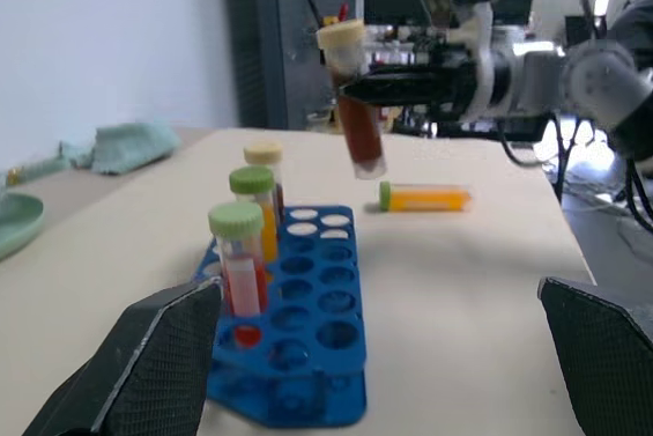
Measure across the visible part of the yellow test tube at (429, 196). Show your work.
Actual span ≈ 11.3 cm
Edge pixels: (380, 196), (470, 196)
Apparent span = 470 - 380 = 90 px
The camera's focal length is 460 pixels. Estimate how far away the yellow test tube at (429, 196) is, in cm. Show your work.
Distance = focal length * actual span / apparent span = 460 * 11.3 / 90 = 57.8 cm
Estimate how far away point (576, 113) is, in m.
0.387
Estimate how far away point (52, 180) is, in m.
0.692
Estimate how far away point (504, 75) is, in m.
0.363
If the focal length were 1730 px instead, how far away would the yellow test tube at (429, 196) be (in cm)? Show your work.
Distance = focal length * actual span / apparent span = 1730 * 11.3 / 90 = 217.2 cm
